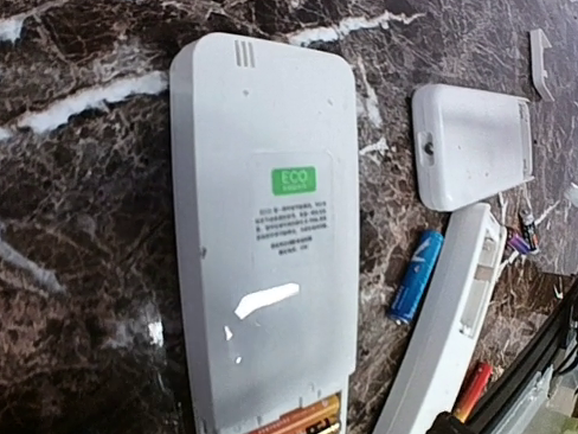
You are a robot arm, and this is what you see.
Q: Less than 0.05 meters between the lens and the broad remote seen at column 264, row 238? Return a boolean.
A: false
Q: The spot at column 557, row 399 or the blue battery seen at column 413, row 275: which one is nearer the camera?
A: the blue battery seen at column 413, row 275
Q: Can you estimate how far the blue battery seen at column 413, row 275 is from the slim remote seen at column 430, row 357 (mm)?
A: 38 millimeters
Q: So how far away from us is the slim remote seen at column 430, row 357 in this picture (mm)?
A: 164 millimeters
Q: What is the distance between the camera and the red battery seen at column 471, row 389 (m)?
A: 0.224 meters
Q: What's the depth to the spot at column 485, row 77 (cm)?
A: 21.7 centimeters
